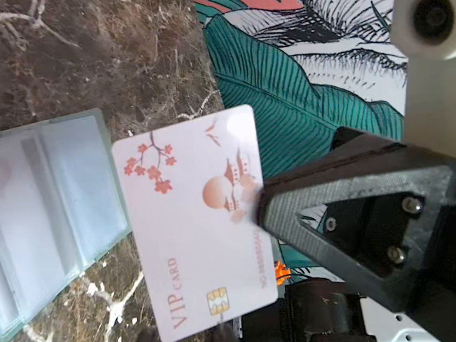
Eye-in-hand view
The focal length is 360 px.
Longest visible extent of the pink VIP credit card? Use a full sentence.
The span of the pink VIP credit card along its longest direction is 8.0 cm.

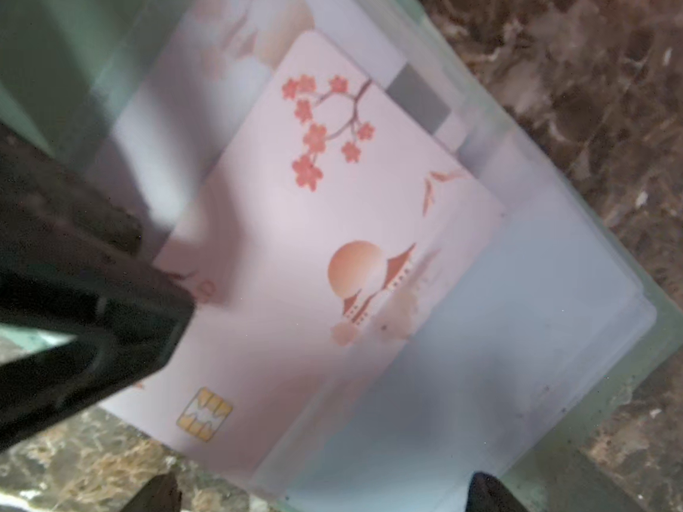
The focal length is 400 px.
Longest visible extent of the pink blossom-printed credit card seen at [337, 223]? Use a full sentence.
The span of the pink blossom-printed credit card seen at [337, 223] along its longest direction is 8.6 cm.

